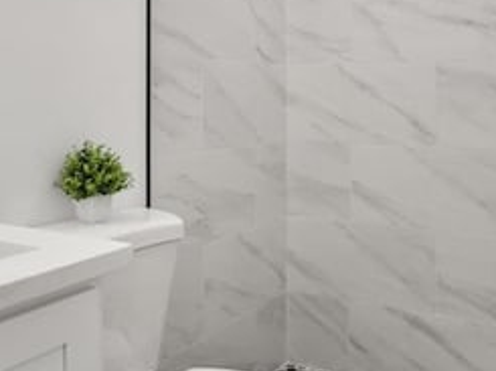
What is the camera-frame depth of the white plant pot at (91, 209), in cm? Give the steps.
Edge pixels: (74, 212), (114, 207)
Actual span across the line of sight ≈ 9.7 cm
Span in the image = √((114 - 74)² + (212 - 207)²) = 40 px
Focal length ≈ 700 px
Depth = focal length × actual span / span in the image = 700 × 9.7 / 40 = 169.7 cm
